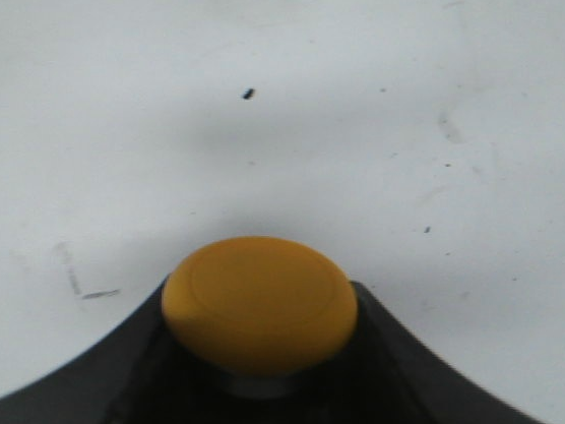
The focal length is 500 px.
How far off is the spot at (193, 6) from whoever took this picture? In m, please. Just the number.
0.222
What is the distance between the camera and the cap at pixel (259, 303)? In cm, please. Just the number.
9.6
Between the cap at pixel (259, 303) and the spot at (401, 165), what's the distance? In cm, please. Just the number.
15.5
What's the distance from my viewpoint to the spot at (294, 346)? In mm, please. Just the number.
89
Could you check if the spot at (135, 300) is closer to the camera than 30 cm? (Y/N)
Y.
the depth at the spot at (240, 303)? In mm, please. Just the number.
96
